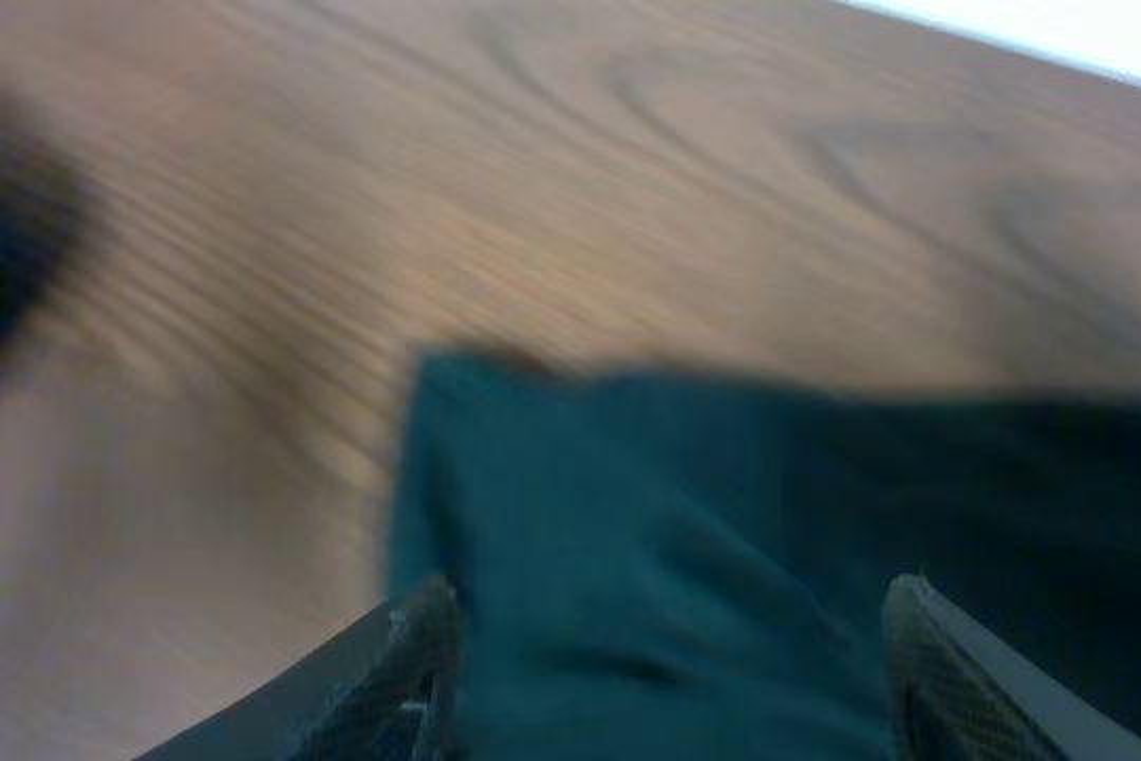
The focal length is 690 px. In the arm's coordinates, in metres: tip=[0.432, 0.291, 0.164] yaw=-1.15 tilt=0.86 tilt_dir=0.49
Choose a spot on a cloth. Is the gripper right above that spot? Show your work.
Cloth: pixel (668, 525)
Where the gripper would land: (710, 668)
Offset right in the image ~ -0.015 m
Offset up in the image ~ 0.052 m
Image right, in the arm's axes = (cos(yaw), sin(yaw)) = (cos(-1.15), sin(-1.15)) = (0.408, -0.913)
Image up, in the arm's axes = (-sin(yaw), cos(yaw)) = (0.913, 0.408)
Move = offset right * image right + offset up * image up = -0.015 * (0.408, -0.913) + 0.052 * (0.913, 0.408) = (0.041, 0.035) m
Target = tip + move = (0.432, 0.291) + (0.041, 0.035) = (0.473, 0.326) m
Distance to move = sqrt(0.041**2 + 0.035**2) = 0.054 m
Lined up (within 0.02 m)? 0.054 >= 0.02, so no
